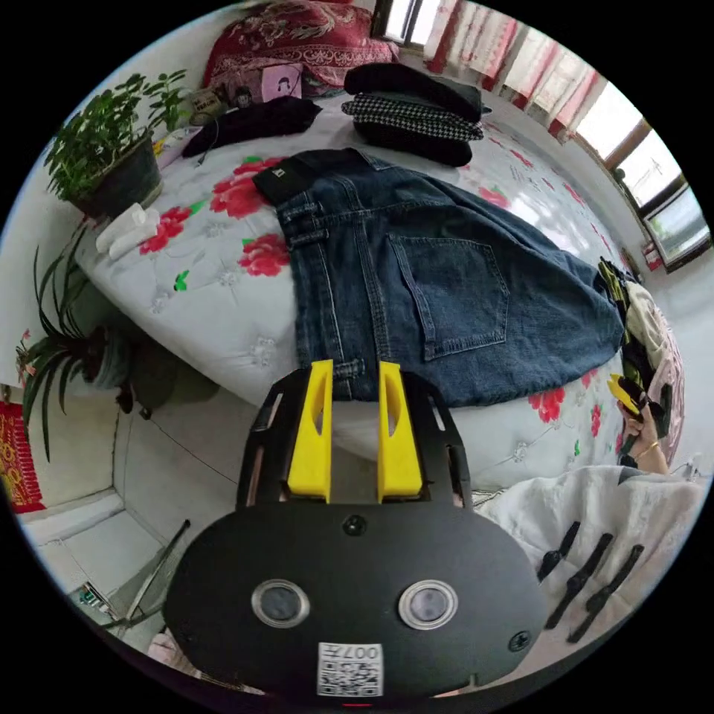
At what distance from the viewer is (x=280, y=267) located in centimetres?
26.5

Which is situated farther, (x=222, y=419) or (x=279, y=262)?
(x=222, y=419)

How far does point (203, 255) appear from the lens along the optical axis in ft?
0.836

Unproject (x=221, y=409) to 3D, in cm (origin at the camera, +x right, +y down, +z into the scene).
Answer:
(-81.5, 27.8, 104.0)

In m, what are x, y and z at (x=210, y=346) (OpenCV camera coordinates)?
(-0.200, -0.021, 0.235)

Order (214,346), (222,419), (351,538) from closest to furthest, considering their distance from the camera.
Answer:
(351,538), (214,346), (222,419)

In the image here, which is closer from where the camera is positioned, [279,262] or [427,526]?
[427,526]

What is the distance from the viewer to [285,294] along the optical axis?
256 mm

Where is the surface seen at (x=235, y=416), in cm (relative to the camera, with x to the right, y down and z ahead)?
(-71.7, 31.0, 104.3)

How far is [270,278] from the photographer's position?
0.850 feet

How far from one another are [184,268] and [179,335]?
117 millimetres

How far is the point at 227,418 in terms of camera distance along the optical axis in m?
1.035

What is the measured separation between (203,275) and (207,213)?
0.167m

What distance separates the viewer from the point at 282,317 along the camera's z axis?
0.251 metres

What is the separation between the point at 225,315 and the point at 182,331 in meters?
0.077

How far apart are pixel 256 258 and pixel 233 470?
121.4 centimetres

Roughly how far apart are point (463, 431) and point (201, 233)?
0.545 meters

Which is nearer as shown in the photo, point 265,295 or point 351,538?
point 351,538

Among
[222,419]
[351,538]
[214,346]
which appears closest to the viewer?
[351,538]

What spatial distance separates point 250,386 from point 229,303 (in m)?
0.117

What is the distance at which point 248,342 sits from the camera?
0.242 m

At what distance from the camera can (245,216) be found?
0.917ft

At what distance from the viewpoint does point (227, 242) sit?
26.5 cm
